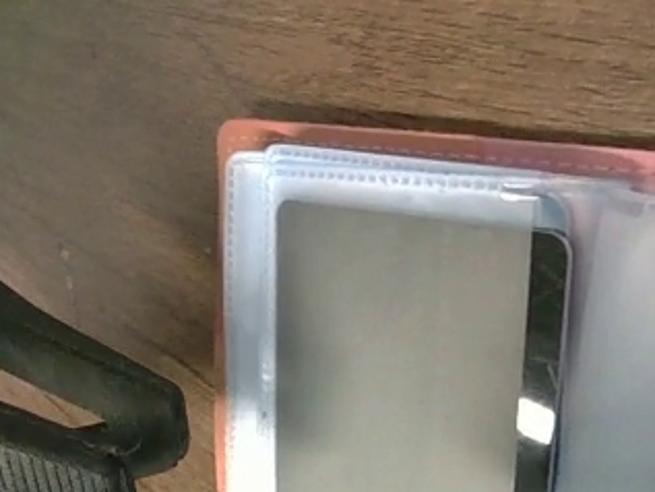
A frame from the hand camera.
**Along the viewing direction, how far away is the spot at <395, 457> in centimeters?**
12.4

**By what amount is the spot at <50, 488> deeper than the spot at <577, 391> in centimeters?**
2.2

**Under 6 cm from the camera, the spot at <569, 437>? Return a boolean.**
false

